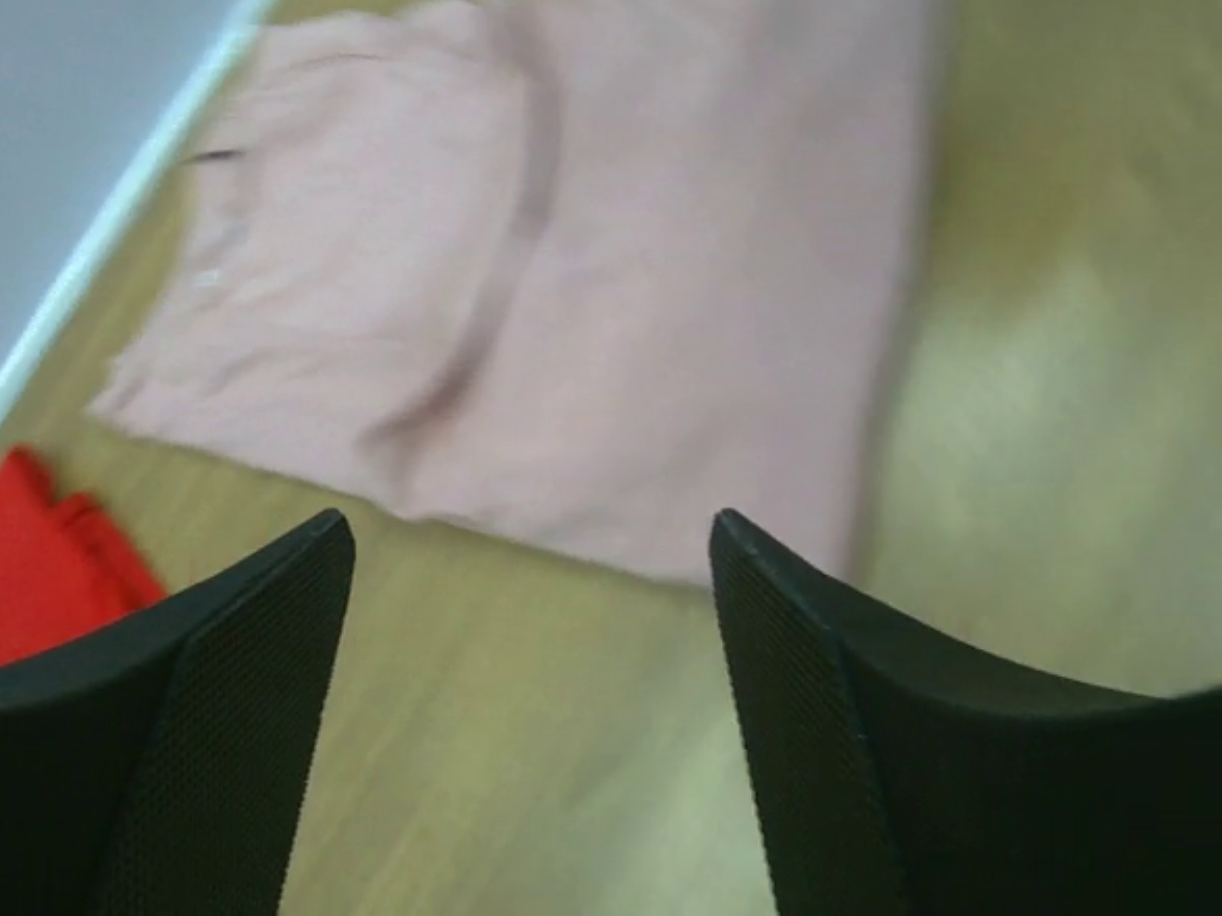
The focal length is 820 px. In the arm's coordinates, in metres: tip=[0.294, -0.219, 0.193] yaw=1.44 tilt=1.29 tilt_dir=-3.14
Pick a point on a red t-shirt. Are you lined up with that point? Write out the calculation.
Red t-shirt: at (7, 583)
Going straight down, the gripper lands at: (750, 639)
Gap right in the image ~ -0.395 m
Gap up in the image ~ 0.049 m
Image right, in the arm's axes = (cos(yaw), sin(yaw)) = (cos(1.44), sin(1.44)) = (0.130, 0.991)
Image up, in the arm's axes = (-sin(yaw), cos(yaw)) = (-0.991, 0.130)
Move = gap right * image right + gap up * image up = -0.395 * (0.130, 0.991) + 0.049 * (-0.991, 0.130) = (-0.100, -0.385) m
Goal = tip + move = (0.294, -0.219) + (-0.100, -0.385) = (0.194, -0.604) m
Distance to move = sqrt((-0.100)**2 + (-0.385)**2) = 0.398 m
Lined up (within 0.02 m)? 0.398 >= 0.02, so no
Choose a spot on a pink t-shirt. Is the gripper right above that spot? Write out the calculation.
Pink t-shirt: at (577, 271)
Going straight down, the gripper lands at: (750, 639)
Gap right in the image ~ -0.060 m
Gap up in the image ~ 0.163 m
Image right, in the arm's axes = (cos(yaw), sin(yaw)) = (cos(1.44), sin(1.44)) = (0.130, 0.991)
Image up, in the arm's axes = (-sin(yaw), cos(yaw)) = (-0.991, 0.130)
Move = gap right * image right + gap up * image up = -0.060 * (0.130, 0.991) + 0.163 * (-0.991, 0.130) = (-0.169, -0.038) m
Goal = tip + move = (0.294, -0.219) + (-0.169, -0.038) = (0.125, -0.257) m
Distance to move = sqrt((-0.169)**2 + (-0.038)**2) = 0.173 m
Lined up (within 0.02 m)? 0.173 >= 0.02, so no
